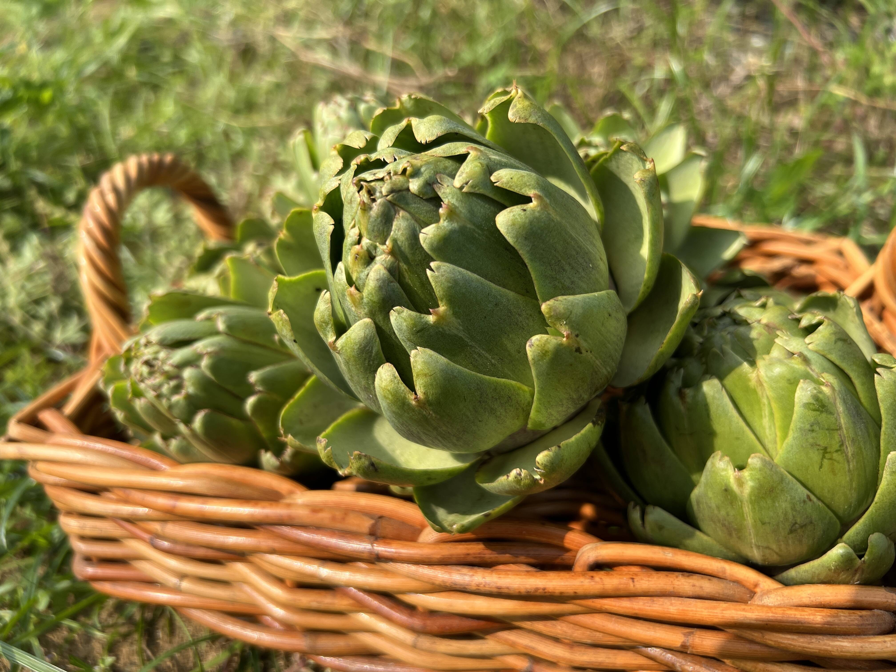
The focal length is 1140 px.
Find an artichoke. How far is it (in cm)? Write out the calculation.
Location: (479, 302)
Edge pixels: (414, 495), (543, 112)
Span in pixels = √((543 - 414)² + (495 - 112)²) = 404 px
Actual span ≈ 10.8 cm
Depth = focal length × actual span / span in pixels = 1140 × 10.8 / 404 = 30.5 cm
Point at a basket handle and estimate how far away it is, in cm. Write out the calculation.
Location: (108, 238)
Edge pixels: (91, 360), (175, 156)
Span in pixels = √((175 - 91)² + (360 - 156)²) = 221 px
Actual span ≈ 8.1 cm
Depth = focal length × actual span / span in pixels = 1140 × 8.1 / 221 = 41.8 cm
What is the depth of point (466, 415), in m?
0.30
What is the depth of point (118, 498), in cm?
34.9
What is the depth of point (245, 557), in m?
0.33
